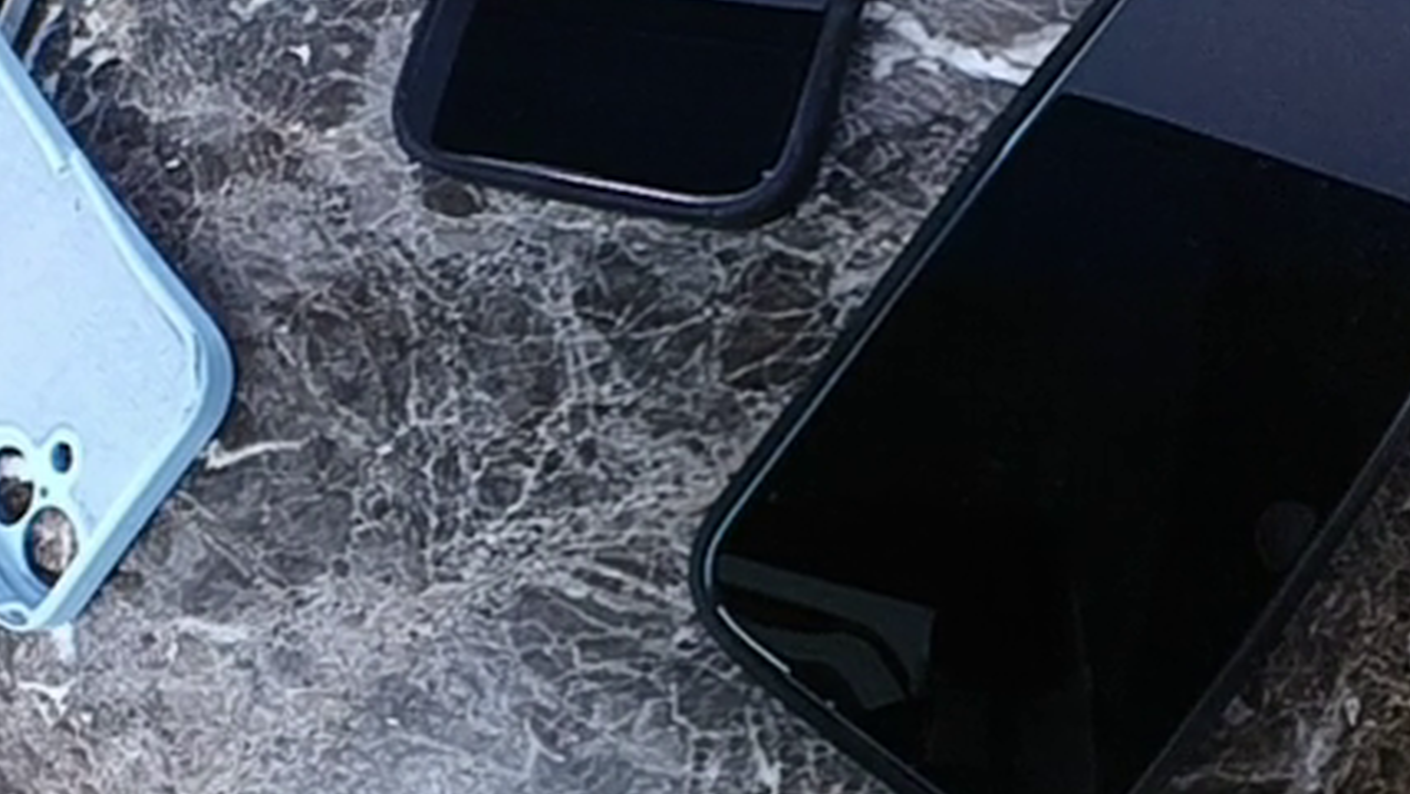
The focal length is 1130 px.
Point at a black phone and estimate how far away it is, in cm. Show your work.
Location: (1141, 367)
Opposite edges: (931, 215), (1346, 525)
Span in the image = √((1346 - 931)² + (525 - 215)²) = 518 px
True span ≈ 7.5 cm
Distance = focal length × true span / span in the image = 1130 × 7.5 / 518 = 16.4 cm
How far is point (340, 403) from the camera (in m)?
0.183
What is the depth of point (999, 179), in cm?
16.0
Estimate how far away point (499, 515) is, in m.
0.178
